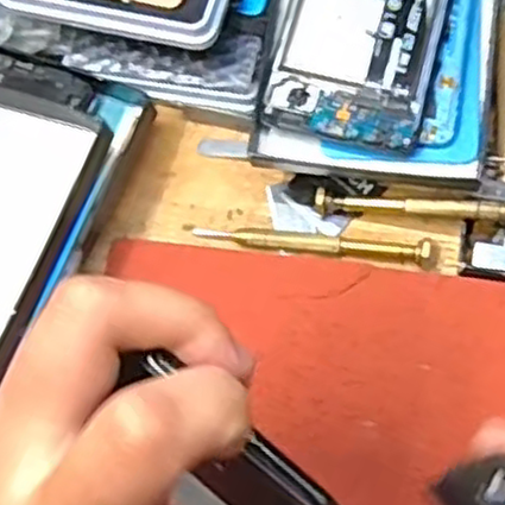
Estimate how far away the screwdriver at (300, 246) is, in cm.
38.5
